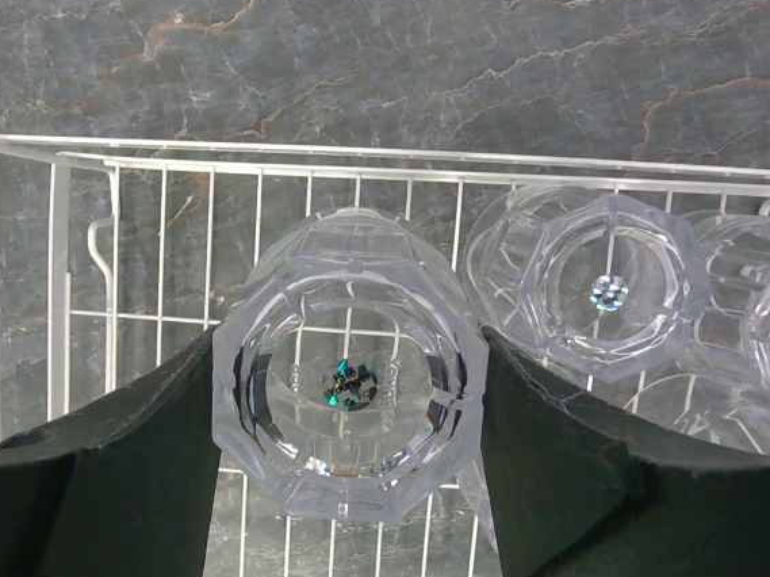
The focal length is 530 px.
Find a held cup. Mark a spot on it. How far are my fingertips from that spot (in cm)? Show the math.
Where the fingertips would meet: pixel (351, 344), depth ≈ 14.9 cm
Held cup: pixel (333, 283), depth ≈ 12.0 cm
Ahead = object depth - fingertip depth = 12.0 - 14.9 = -2.9 cm
Right of the fingertips ≈ -0.4 cm
Down from the fingertips ≈ -1.7 cm
Straight-line distance = √(ahead² + right² + down²) = √((-2.9)² + (-0.4)² + (-1.7)²) = 3.4 cm
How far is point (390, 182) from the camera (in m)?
0.32
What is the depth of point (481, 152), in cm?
31.3
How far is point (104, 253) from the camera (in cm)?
33.3
